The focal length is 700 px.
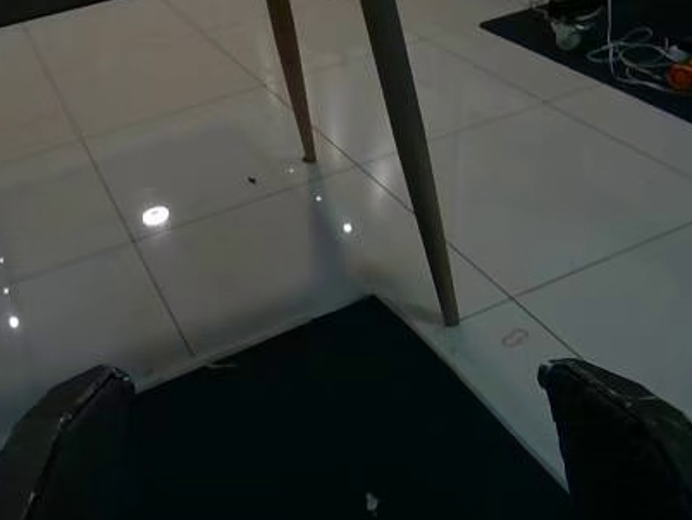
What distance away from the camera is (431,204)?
107.4 centimetres

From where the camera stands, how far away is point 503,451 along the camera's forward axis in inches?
39.35

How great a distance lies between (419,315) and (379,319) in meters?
0.07

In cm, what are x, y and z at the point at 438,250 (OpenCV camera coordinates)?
(14.1, -1.3, 111.9)

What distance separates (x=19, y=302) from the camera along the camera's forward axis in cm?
131.3

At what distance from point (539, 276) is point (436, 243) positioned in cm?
28.1

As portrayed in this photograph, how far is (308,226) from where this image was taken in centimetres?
145.9

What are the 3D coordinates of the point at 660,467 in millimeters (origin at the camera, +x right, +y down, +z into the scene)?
(36, 24, 83)

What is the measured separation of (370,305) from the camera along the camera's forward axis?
4.122 feet

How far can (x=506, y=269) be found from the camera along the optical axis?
131.5 centimetres

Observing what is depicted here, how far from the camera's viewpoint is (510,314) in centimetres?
121.9

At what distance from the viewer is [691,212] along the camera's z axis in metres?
1.42

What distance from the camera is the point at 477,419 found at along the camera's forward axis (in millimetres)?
1045

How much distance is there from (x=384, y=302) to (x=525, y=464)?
1.279 feet

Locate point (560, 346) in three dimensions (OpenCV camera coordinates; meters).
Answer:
(0.341, 0.141, 1.155)
